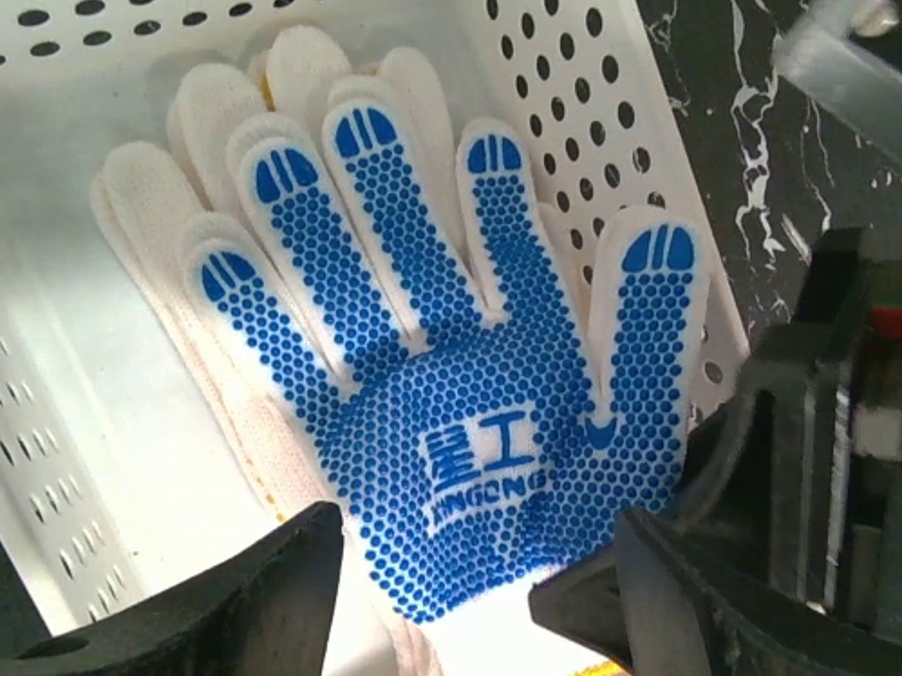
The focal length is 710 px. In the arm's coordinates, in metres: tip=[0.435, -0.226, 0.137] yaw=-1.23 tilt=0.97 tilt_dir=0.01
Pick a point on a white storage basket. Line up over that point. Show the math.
White storage basket: pixel (58, 393)
Where the gripper would land: (380, 498)
Error right in the image ≈ -0.090 m
Error up in the image ≈ 0.032 m
Image right, in the arm's axes = (cos(yaw), sin(yaw)) = (cos(-1.23), sin(-1.23)) = (0.334, -0.942)
Image up, in the arm's axes = (-sin(yaw), cos(yaw)) = (0.942, 0.334)
Move = error right × image right + error up × image up = -0.090 × (0.334, -0.942) + 0.032 × (0.942, 0.334) = (0.000, 0.095) m
New position = tip + move = (0.435, -0.226) + (0.000, 0.095) = (0.435, -0.131) m
Distance to move = √(0.000² + 0.095²) = 0.095 m
Already lined up (within 0.02 m)? 0.095 ≥ 0.02, so no
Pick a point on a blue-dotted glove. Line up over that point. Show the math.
Blue-dotted glove: pixel (481, 432)
Where the gripper would land: (380, 498)
Error right in the image ≈ 0.034 m
Error up in the image ≈ 0.020 m
Image right, in the arm's axes = (cos(yaw), sin(yaw)) = (cos(-1.23), sin(-1.23)) = (0.334, -0.942)
Image up, in the arm's axes = (-sin(yaw), cos(yaw)) = (0.942, 0.334)
Move = error right × image right + error up × image up = 0.034 × (0.334, -0.942) + 0.020 × (0.942, 0.334) = (0.030, -0.025) m
New position = tip + move = (0.435, -0.226) + (0.030, -0.025) = (0.465, -0.251) m
Distance to move = √(0.030² + (-0.025)²) = 0.039 m
Already lined up (within 0.02 m)? 0.039 ≥ 0.02, so no
